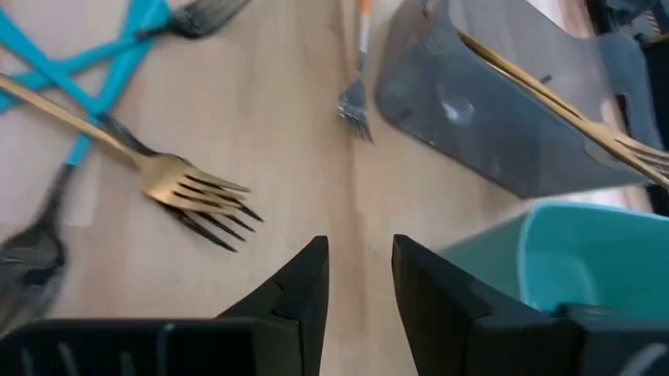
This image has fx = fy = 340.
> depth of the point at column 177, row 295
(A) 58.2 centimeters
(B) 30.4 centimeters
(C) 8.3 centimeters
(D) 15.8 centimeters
(D) 15.8 centimeters
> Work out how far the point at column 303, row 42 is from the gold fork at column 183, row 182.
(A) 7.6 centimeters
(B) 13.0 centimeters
(B) 13.0 centimeters
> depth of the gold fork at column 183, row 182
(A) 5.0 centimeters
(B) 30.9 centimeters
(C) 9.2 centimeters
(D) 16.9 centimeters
(D) 16.9 centimeters
